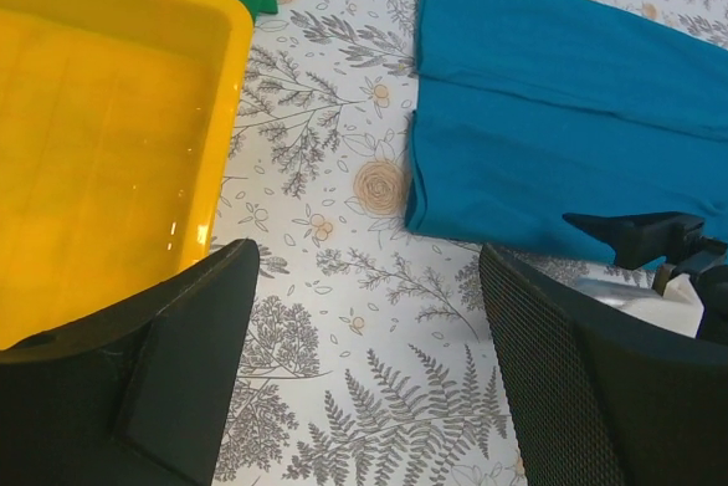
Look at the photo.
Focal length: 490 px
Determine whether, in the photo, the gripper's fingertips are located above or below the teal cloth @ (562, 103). Below
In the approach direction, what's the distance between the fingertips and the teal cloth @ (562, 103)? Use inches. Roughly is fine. 9
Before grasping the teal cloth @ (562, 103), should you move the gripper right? Yes
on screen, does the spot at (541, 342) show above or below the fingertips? Below
